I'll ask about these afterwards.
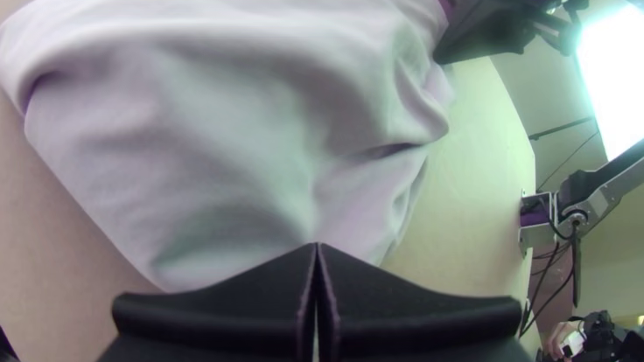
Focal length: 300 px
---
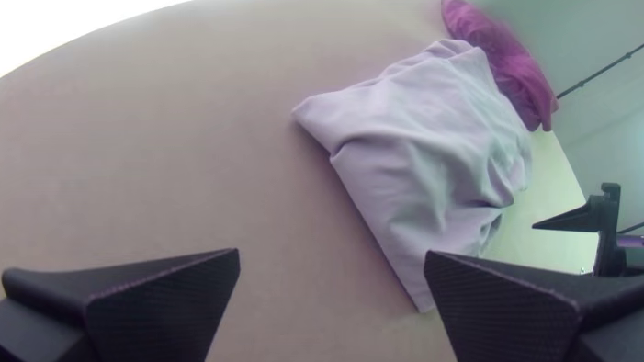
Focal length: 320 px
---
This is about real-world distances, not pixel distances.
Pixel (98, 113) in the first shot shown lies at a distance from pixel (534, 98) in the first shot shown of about 1812 millimeters.
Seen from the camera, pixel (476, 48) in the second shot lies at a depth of 358 millimeters.
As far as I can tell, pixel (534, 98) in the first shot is 1321 millimeters from the camera.
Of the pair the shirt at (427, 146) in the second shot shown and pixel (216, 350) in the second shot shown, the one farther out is the shirt at (427, 146) in the second shot shown.
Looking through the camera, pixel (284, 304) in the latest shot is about 207 millimeters away.
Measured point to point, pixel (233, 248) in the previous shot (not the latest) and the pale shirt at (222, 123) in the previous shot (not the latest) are 40 millimeters apart.
